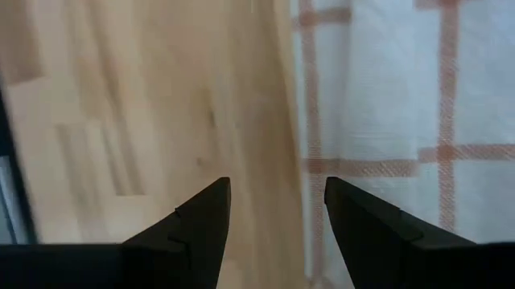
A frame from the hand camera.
For the fingers to point right at the cloth @ [378, 120], the wrist-cam view says move up.
With the gripper as reference, the cloth @ [378, 120] sits to the right.
Relative to the camera, the cloth @ [378, 120] sits at a depth of 5 inches.
